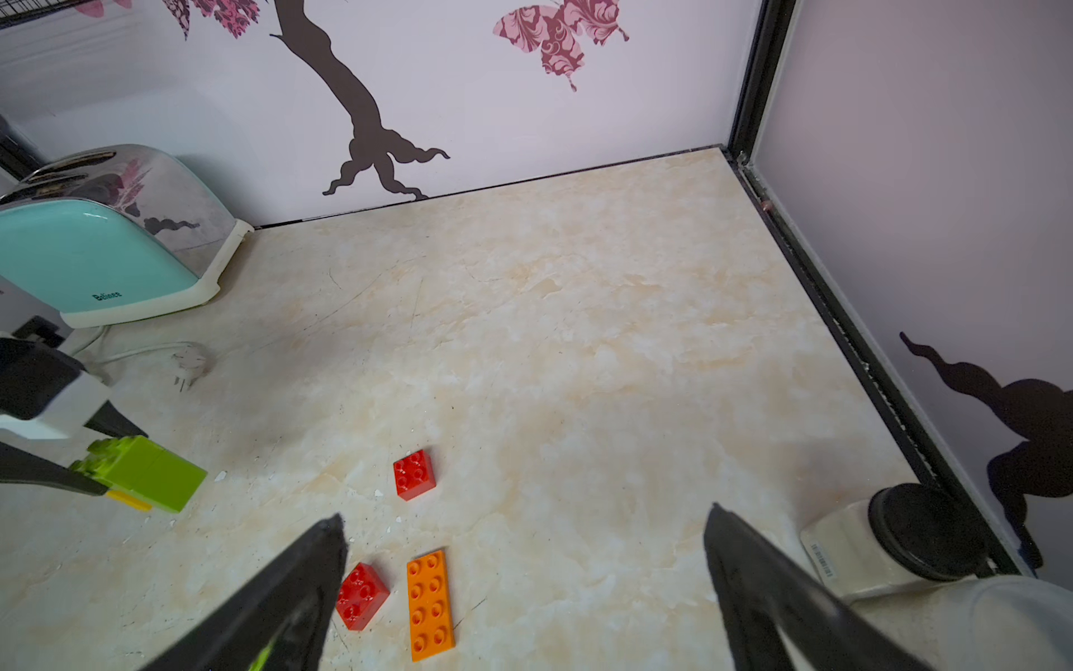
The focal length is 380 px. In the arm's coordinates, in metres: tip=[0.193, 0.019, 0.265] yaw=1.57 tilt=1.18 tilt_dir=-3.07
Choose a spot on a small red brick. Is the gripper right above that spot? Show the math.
Small red brick: pixel (363, 592)
Going straight down, the gripper lands at: (586, 627)
Error right in the picture ≈ -0.177 m
Error up in the picture ≈ 0.020 m
Picture right, in the arm's axes = (cos(yaw), sin(yaw)) = (cos(1.57), sin(1.57)) = (0.001, 1.000)
Picture up, in the arm's axes = (-sin(yaw), cos(yaw)) = (-1.000, 0.001)
Move = error right · picture right + error up · picture up = -0.177 · (0.001, 1.000) + 0.020 · (-1.000, 0.001) = (-0.020, -0.177) m
New position = tip + move = (0.193, 0.019) + (-0.020, -0.177) = (0.173, -0.158) m
Length of the move = √((-0.020)² + (-0.177)²) = 0.178 m
Lined up (within 0.02 m)? 0.178 ≥ 0.02, so no
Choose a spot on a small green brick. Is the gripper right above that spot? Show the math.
Small green brick: pixel (128, 464)
Going straight down, the gripper lands at: (586, 627)
Error right in the picture ≈ -0.318 m
Error up in the picture ≈ 0.080 m
Picture right, in the arm's axes = (cos(yaw), sin(yaw)) = (cos(1.57), sin(1.57)) = (0.001, 1.000)
Picture up, in the arm's axes = (-sin(yaw), cos(yaw)) = (-1.000, 0.001)
Move = error right · picture right + error up · picture up = -0.318 · (0.001, 1.000) + 0.080 · (-1.000, 0.001) = (-0.080, -0.318) m
New position = tip + move = (0.193, 0.019) + (-0.080, -0.318) = (0.113, -0.299) m
Length of the move = √((-0.080)² + (-0.318)²) = 0.328 m
Lined up (within 0.02 m)? 0.328 ≥ 0.02, so no
